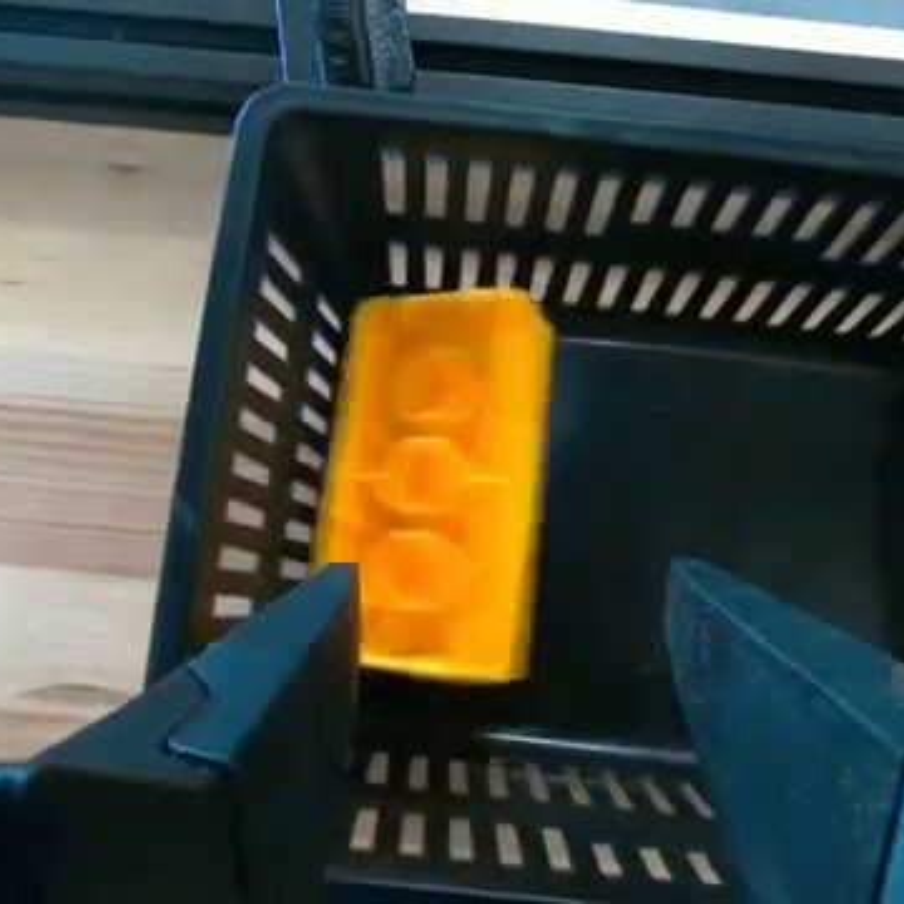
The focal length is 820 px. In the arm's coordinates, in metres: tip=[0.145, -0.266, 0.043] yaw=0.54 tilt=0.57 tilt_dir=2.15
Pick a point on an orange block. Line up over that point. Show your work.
Orange block: pixel (438, 455)
Where the gripper would land: (507, 604)
Error right in the picture ≈ -0.012 m
Error up in the picture ≈ 0.026 m
Picture right, in the arm's axes = (cos(yaw), sin(yaw)) = (cos(0.54), sin(0.54)) = (0.858, 0.514)
Picture up, in the arm's axes = (-sin(yaw), cos(yaw)) = (-0.514, 0.858)
Move = error right × picture right + error up × picture up = -0.012 × (0.858, 0.514) + 0.026 × (-0.514, 0.858) = (-0.024, 0.016) m
Target = tip + move = (0.145, -0.266) + (-0.024, 0.016) = (0.121, -0.250) m
Length of the move = √((-0.024)² + 0.016²) = 0.029 m
Lined up before moving (within 0.02 m)? 0.029 ≥ 0.02, so no
